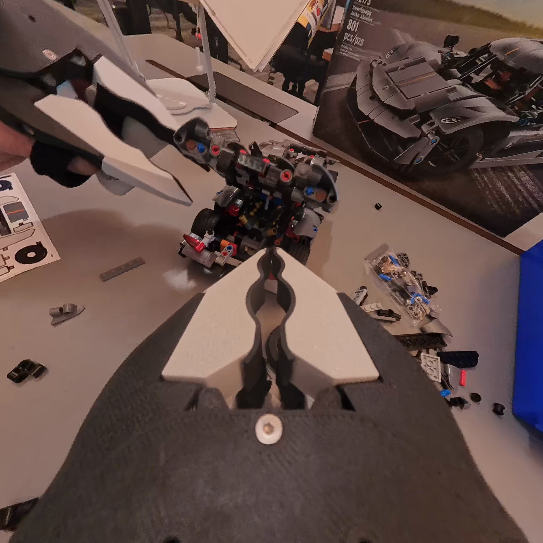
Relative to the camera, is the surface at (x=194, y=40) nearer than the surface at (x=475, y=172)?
No
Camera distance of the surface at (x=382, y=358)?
0.069 m
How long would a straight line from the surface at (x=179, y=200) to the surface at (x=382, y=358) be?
0.185 m
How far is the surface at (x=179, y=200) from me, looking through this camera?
0.190 m
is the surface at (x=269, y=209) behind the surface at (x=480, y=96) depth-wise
No
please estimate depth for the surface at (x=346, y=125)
0.413 m
